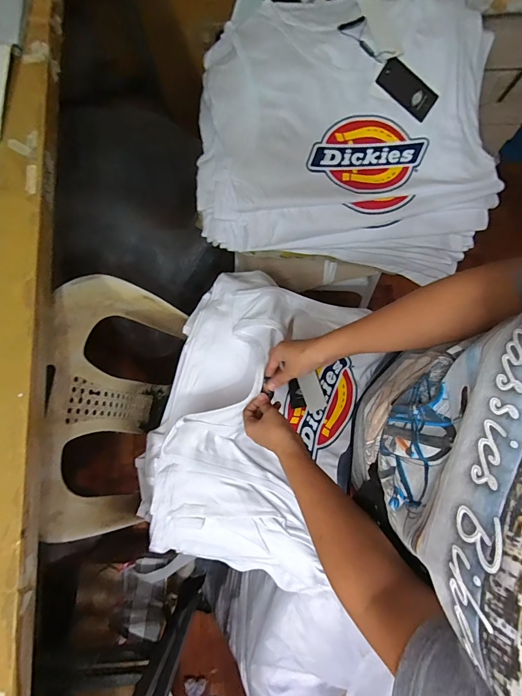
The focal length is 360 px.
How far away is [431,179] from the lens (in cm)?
64.7

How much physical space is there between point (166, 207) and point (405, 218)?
0.606 metres

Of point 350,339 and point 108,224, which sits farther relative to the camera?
point 108,224

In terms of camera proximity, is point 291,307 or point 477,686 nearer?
point 477,686

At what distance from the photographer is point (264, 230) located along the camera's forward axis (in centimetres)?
59.9

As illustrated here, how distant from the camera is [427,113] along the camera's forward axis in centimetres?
63.1

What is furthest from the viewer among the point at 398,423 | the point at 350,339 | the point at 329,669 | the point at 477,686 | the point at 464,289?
the point at 329,669

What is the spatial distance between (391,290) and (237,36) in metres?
0.948

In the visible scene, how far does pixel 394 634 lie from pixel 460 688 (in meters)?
0.078

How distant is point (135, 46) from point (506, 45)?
92.2 cm

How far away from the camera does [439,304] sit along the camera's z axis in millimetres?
367

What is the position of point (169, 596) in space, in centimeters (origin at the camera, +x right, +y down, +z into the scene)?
(-26.6, 73.6, 104.1)

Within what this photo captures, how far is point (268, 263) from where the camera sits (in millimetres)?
788

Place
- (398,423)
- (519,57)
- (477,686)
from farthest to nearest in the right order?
(519,57)
(398,423)
(477,686)

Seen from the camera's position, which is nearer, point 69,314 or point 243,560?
point 69,314

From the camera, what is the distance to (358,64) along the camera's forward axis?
2.007ft

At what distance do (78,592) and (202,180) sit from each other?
1.042 m

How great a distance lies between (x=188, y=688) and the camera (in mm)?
1045

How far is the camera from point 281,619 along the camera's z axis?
681 millimetres

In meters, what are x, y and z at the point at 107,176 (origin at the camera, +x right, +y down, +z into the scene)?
(-0.366, -0.411, 0.882)

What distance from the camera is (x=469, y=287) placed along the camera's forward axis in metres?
0.347

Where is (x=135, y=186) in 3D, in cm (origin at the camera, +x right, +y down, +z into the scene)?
(-31.1, -40.2, 91.5)

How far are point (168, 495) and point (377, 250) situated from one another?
577mm
